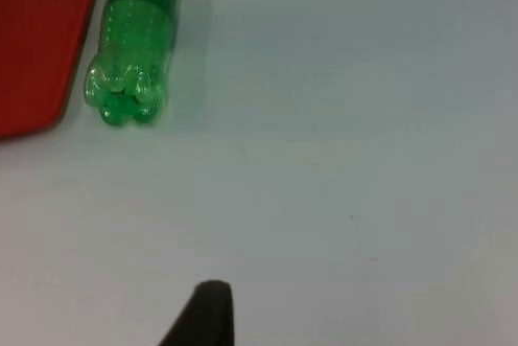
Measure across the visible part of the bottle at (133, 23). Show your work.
Physical size ≈ 5.9 cm
Edges: (102, 19), (174, 29)
Apparent size = √((174 - 102)² + (29 - 19)²) = 73 px
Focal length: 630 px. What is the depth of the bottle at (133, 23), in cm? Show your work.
Depth = focal length × physical size / apparent size = 630 × 5.9 / 73 = 50.9 cm
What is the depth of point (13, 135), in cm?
50.4
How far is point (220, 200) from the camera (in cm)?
46.4
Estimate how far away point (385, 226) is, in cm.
44.5
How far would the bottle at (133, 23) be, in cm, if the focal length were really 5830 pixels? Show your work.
Depth = focal length × physical size / apparent size = 5830 × 5.9 / 73 = 471.2 cm
